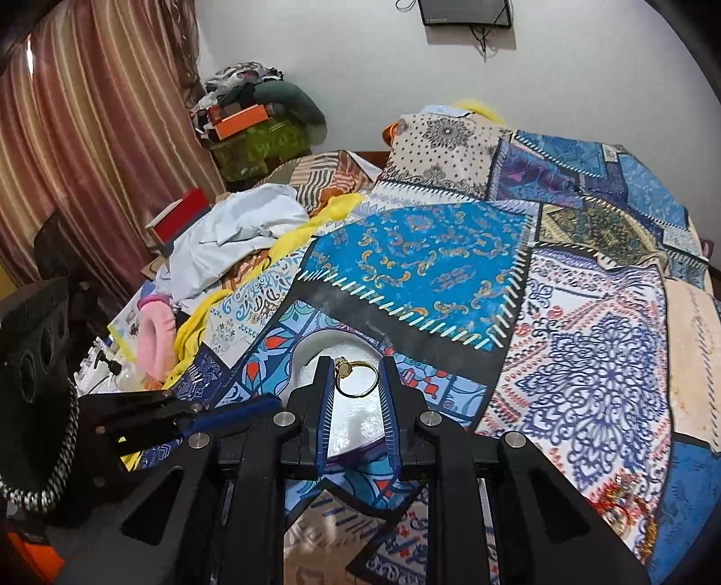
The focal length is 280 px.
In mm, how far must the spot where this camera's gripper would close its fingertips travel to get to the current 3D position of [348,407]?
53

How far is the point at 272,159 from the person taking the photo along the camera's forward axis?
1.137 metres

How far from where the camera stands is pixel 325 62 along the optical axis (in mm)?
1126

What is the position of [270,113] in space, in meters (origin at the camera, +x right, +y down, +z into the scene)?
(-0.433, -0.985, 1.202)

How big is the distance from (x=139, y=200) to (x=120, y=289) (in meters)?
0.535

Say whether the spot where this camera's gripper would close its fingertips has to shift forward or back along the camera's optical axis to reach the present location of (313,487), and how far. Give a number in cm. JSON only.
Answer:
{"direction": "forward", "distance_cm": 2.1}

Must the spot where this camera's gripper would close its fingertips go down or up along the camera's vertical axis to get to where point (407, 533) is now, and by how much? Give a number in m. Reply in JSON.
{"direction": "down", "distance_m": 0.077}

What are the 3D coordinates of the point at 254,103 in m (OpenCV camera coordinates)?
(-0.511, -1.031, 1.145)

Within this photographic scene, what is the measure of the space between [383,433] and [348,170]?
3.036 ft

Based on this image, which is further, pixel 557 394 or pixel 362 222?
pixel 362 222

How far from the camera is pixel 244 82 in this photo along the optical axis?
109.4 centimetres

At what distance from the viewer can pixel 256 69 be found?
109.9cm

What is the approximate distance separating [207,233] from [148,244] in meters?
1.027

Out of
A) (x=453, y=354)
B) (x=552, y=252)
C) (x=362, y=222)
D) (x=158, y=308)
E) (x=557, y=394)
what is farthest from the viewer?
(x=158, y=308)

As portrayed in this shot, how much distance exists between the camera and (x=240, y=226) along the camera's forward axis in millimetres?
667

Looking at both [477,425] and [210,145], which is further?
[210,145]

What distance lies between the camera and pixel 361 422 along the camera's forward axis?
158 millimetres

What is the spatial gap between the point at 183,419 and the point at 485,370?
0.669 ft

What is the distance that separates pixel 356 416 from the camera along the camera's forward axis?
164mm

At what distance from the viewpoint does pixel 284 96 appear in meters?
1.180

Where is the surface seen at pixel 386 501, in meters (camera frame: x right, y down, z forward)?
(0.021, 0.120, 0.131)

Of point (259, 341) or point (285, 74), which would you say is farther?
point (285, 74)

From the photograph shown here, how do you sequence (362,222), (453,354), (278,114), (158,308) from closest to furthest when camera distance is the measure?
1. (453,354)
2. (362,222)
3. (158,308)
4. (278,114)

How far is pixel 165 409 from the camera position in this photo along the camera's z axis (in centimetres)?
11.9

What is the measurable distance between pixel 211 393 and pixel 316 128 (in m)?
1.716

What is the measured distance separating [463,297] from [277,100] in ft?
4.957

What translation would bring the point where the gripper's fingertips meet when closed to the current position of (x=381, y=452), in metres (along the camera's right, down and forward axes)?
(0.017, 0.061, 0.026)
